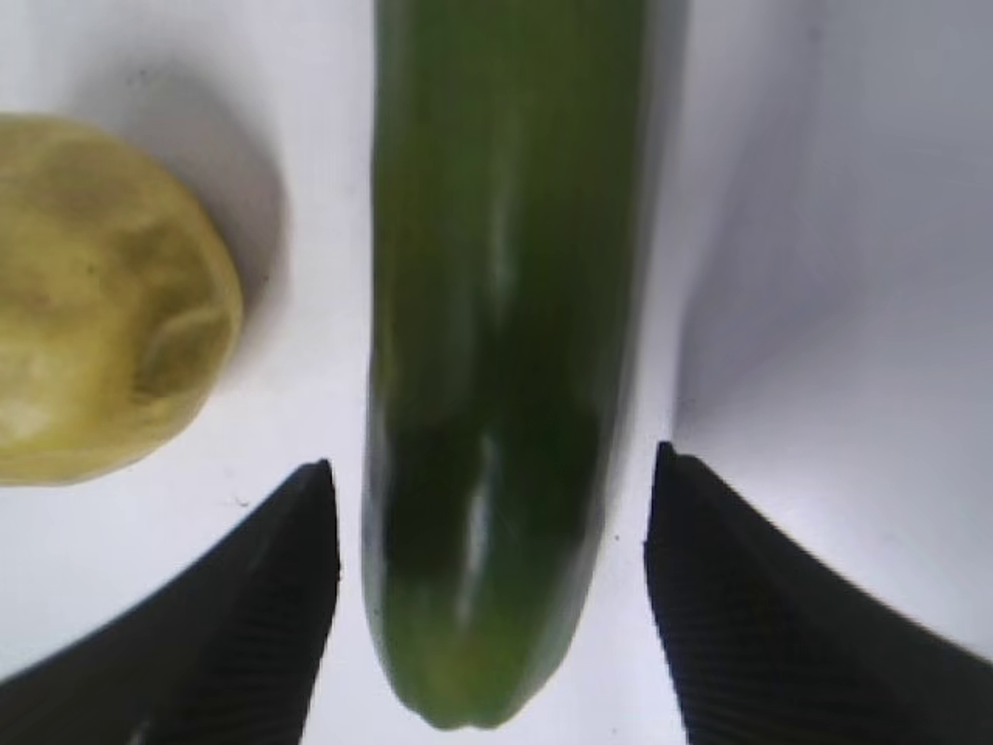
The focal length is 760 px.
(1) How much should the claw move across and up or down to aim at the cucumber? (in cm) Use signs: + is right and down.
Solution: [+0.2, -5.6]
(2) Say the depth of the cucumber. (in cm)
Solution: 10.1
